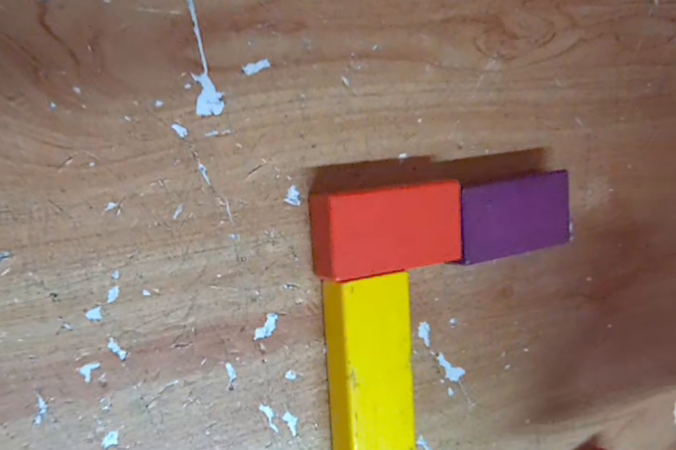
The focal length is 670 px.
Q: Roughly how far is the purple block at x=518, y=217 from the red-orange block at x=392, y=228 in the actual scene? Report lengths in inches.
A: approximately 2.5 inches
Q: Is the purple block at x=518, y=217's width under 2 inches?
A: yes
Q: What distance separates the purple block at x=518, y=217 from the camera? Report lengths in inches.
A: approximately 10.5 inches
